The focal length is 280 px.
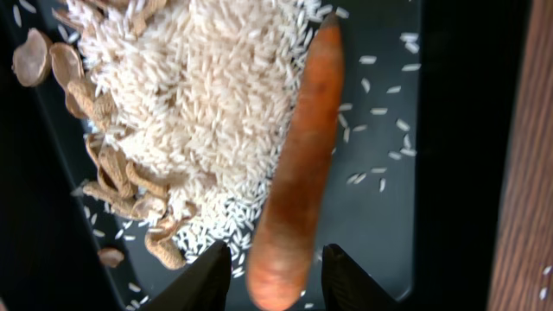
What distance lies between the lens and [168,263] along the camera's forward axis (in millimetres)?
149

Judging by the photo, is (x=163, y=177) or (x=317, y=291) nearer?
(x=163, y=177)

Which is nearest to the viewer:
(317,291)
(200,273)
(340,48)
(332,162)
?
(200,273)

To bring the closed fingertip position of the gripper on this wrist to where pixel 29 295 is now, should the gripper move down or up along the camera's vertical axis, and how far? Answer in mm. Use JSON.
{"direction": "down", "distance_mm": 26}

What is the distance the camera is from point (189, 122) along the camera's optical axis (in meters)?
0.122

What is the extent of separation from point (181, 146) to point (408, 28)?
10.7cm

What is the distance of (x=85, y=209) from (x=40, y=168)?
2.8 centimetres

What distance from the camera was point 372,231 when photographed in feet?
0.466

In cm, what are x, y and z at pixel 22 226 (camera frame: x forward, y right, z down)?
(12.2, -11.2, 3.1)

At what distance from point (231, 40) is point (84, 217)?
116mm

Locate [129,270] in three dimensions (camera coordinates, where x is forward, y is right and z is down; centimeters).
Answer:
(15.4, -8.2, 6.3)

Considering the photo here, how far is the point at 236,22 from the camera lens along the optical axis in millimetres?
111

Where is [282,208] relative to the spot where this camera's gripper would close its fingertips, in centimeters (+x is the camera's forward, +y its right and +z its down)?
(1.3, 0.3, -1.4)

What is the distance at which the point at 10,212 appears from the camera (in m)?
0.119

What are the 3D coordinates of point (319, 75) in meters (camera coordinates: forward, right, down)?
(0.105, 0.015, -0.030)

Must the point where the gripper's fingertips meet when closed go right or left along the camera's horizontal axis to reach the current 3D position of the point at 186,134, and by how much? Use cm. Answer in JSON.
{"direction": "left", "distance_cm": 4.0}

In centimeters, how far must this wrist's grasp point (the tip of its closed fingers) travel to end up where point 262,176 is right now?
4.4

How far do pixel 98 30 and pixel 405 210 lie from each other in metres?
0.157

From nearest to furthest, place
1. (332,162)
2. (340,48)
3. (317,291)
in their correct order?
(340,48)
(332,162)
(317,291)

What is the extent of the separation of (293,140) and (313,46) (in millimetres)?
37

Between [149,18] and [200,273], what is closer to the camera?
[200,273]

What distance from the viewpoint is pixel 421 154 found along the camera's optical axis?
0.413 ft

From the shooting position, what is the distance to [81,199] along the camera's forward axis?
13.9 cm

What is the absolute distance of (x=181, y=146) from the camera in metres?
0.126

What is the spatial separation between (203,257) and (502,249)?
15.2 centimetres

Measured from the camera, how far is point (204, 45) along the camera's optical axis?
4.46 inches

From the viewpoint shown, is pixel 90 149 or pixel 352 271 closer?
pixel 352 271
